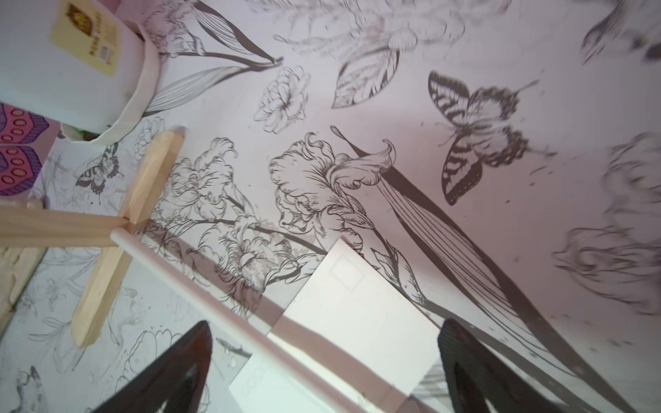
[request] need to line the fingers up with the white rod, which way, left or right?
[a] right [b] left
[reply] b
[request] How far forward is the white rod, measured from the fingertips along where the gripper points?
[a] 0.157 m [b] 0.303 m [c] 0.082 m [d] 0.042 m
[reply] c
